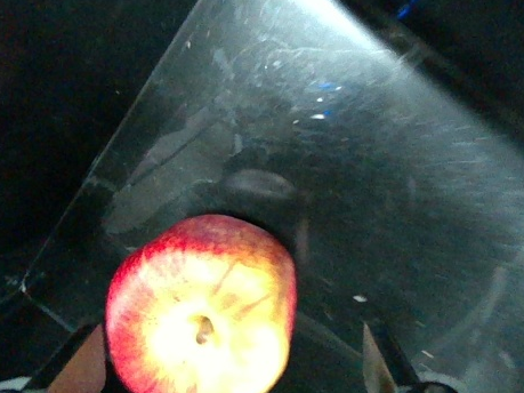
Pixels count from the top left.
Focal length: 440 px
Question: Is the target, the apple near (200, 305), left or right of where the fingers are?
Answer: left

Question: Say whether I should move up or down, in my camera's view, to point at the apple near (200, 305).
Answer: up

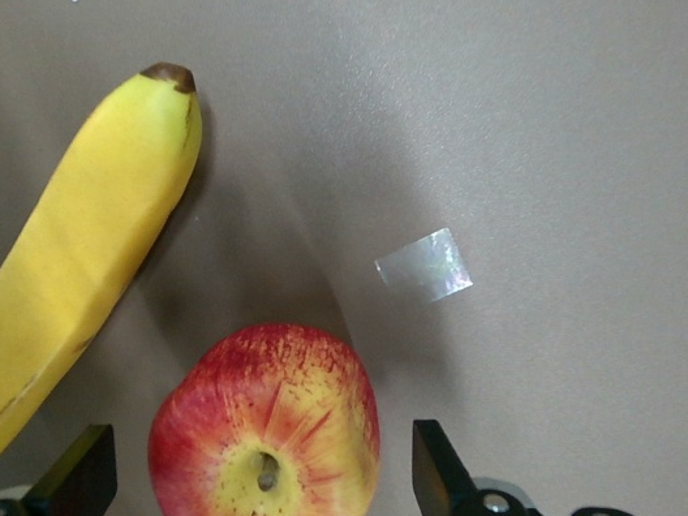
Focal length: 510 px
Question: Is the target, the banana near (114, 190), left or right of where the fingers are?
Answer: left

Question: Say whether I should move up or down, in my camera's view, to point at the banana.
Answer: up

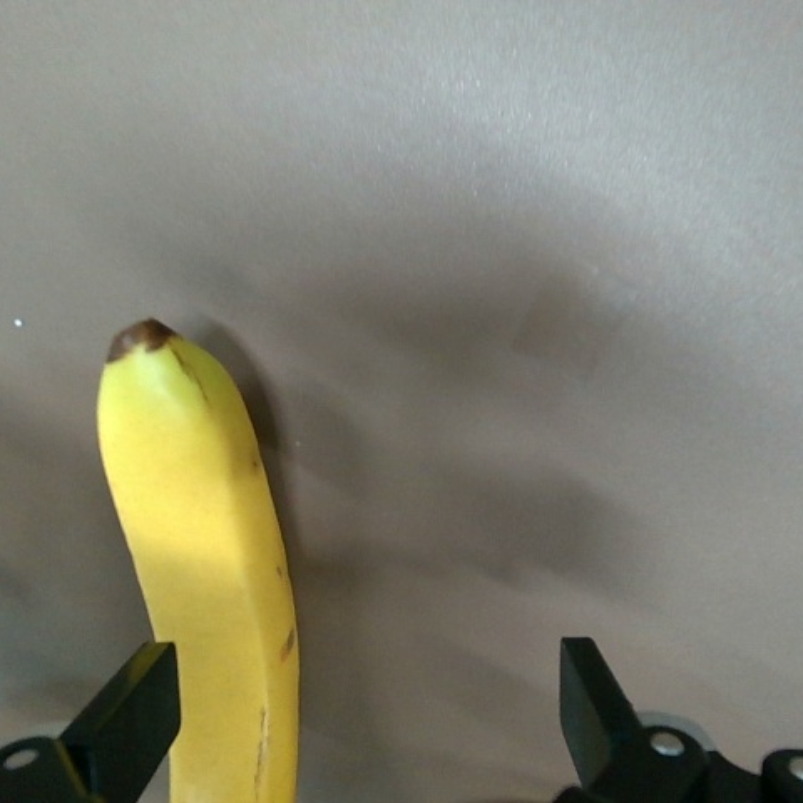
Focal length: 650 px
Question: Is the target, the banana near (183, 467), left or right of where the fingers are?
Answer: left

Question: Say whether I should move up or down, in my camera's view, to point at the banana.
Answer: up

